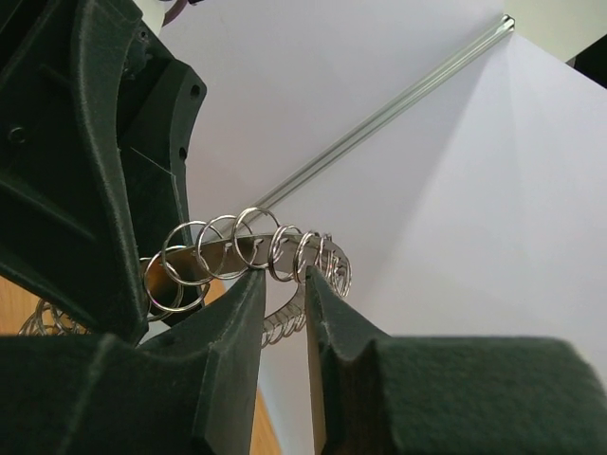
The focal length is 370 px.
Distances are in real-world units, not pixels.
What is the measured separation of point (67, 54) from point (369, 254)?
0.747 m

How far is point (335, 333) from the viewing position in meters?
0.080

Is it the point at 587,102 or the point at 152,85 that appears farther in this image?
the point at 587,102

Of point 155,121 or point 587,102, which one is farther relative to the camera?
point 587,102

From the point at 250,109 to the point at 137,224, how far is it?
2.214 ft

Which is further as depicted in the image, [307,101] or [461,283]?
[307,101]

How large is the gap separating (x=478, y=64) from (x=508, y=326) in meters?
0.603

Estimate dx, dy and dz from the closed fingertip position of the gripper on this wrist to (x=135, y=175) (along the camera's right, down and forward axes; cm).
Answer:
(-6.5, -4.1, 1.0)

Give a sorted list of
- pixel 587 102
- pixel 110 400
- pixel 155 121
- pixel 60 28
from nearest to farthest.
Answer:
1. pixel 110 400
2. pixel 60 28
3. pixel 155 121
4. pixel 587 102

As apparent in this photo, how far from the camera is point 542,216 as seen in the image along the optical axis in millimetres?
681

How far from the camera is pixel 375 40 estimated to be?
2.571 feet

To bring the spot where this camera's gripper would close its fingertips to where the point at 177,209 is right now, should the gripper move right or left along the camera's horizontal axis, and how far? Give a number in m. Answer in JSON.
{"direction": "left", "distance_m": 0.045}

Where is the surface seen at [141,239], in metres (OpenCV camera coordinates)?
(-0.066, 0.006, 0.152)

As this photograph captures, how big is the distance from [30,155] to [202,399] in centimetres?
10.6

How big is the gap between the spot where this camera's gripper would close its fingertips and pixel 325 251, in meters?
0.023

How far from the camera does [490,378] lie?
0.103 ft

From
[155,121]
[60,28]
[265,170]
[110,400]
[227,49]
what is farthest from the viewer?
[265,170]

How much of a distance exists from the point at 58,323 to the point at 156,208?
56 mm

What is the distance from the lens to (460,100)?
0.852 m

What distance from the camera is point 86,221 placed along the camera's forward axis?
0.374 feet

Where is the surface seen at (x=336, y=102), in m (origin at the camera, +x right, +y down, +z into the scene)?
(0.084, -0.288, 0.868)

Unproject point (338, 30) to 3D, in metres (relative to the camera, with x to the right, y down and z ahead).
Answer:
(0.075, -0.388, 0.732)

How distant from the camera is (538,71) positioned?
2.588 feet

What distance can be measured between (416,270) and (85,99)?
723 mm

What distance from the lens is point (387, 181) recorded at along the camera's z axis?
86.4 cm

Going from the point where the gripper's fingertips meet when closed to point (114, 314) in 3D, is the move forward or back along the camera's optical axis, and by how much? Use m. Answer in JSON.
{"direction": "back", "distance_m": 0.038}

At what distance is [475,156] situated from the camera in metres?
0.785
